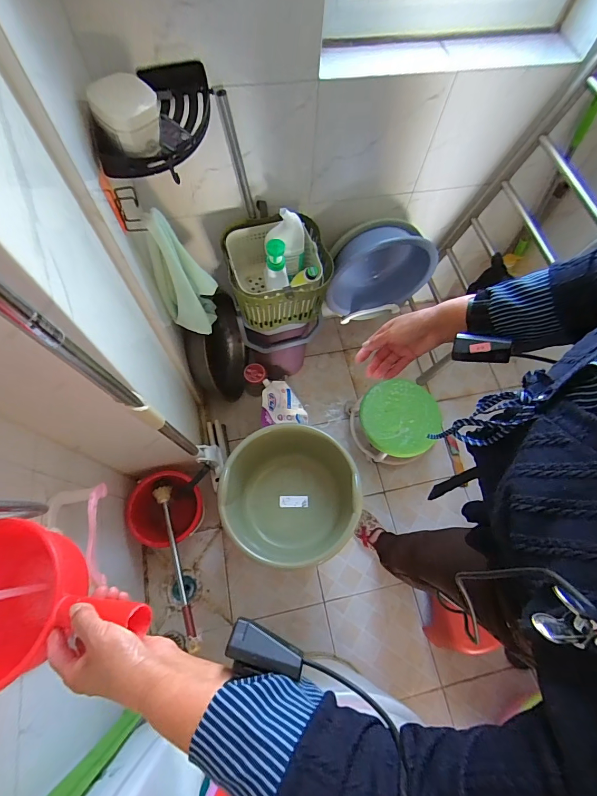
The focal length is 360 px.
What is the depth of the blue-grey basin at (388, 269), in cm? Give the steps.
Edge pixels: (333, 265), (437, 265)
Physical size ~ 33.3 cm
Size in pixels = 437 - 333 = 104 px
Depth = focal length * physical size / size in pixels = 360 * 33.3 / 104 = 115.3 cm
